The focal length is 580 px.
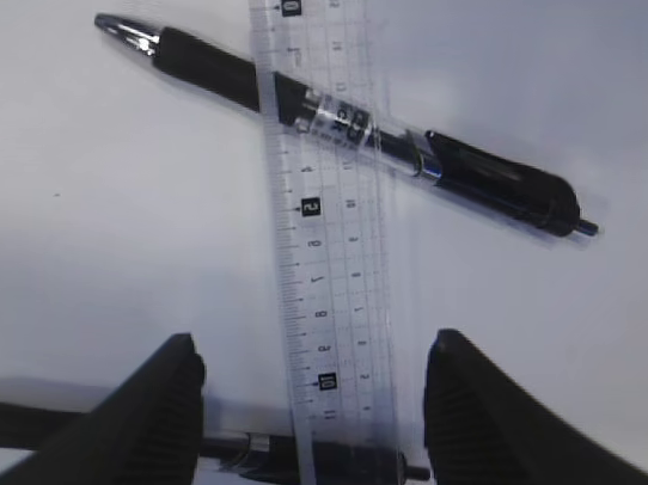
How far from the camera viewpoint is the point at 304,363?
16.7 cm

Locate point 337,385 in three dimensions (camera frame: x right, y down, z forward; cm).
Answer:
(0.4, 4.1, 17.0)

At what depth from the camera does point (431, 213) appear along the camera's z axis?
17.5cm

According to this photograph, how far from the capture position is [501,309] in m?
0.18

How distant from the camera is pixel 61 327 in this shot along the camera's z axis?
167mm

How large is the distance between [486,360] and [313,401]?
78 millimetres

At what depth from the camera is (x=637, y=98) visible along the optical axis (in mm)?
176

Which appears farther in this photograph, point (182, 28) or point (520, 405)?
point (182, 28)

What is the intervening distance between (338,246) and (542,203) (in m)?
0.06

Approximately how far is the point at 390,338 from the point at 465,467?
0.243ft

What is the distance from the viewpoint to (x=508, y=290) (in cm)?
18.3

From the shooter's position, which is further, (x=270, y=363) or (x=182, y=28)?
(x=270, y=363)

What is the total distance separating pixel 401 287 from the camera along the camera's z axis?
17.8 cm

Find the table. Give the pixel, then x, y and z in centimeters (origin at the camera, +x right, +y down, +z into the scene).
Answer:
(77, 237), at (-6.8, -0.2, 16.2)

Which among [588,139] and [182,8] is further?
[588,139]

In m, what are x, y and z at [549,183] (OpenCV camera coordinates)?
(0.064, -0.017, 0.169)

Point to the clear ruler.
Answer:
(325,262)

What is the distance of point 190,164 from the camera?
6.38 inches

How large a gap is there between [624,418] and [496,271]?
0.230 feet
